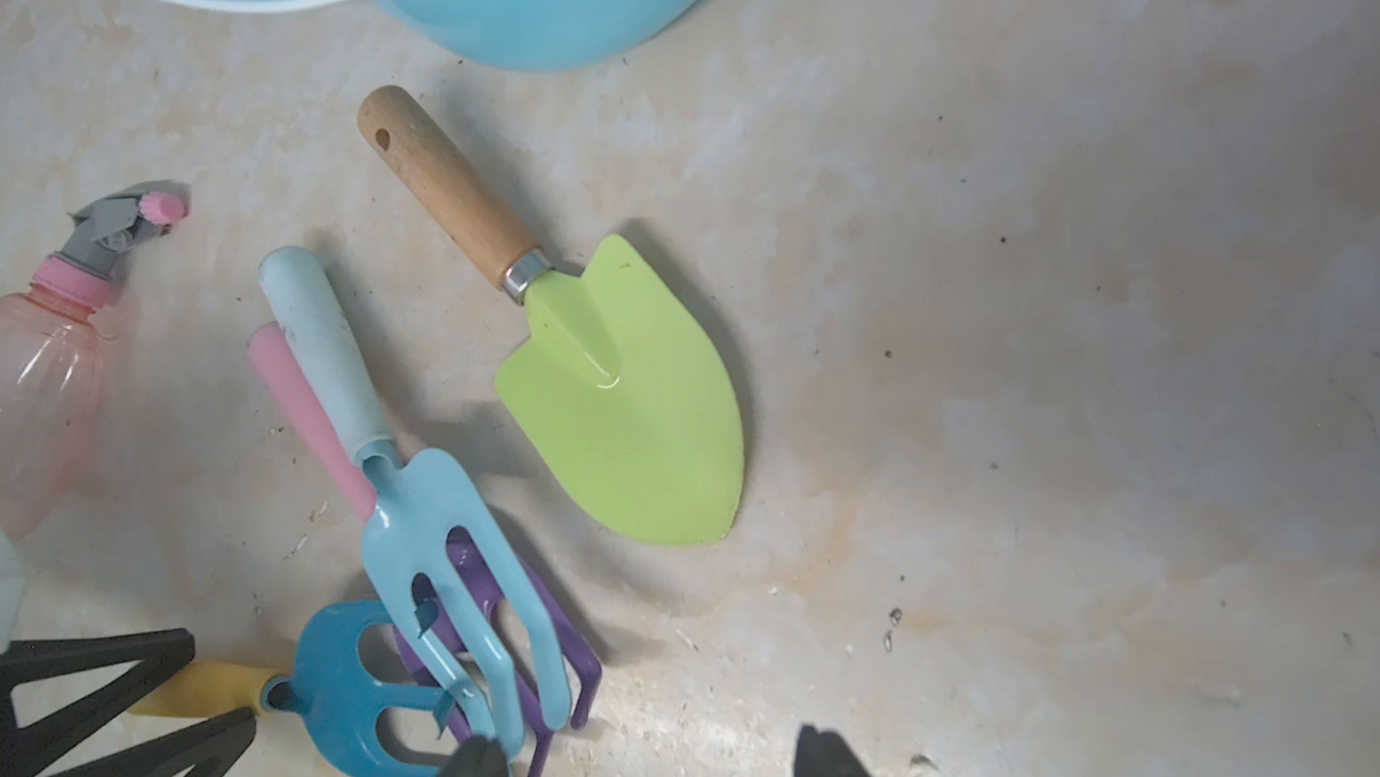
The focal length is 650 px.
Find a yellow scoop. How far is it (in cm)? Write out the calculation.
Pixel: (617, 393)
Edge pixels: (412, 97), (723, 535)
Size in the image = √((723 - 412)² + (535 - 97)²) = 537 px
Actual size ≈ 17.7 cm
Distance = focal length · actual size / size in the image = 650 · 17.7 / 537 = 21.4 cm
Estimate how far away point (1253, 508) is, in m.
0.147
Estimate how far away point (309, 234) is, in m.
0.295
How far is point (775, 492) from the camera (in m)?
0.196
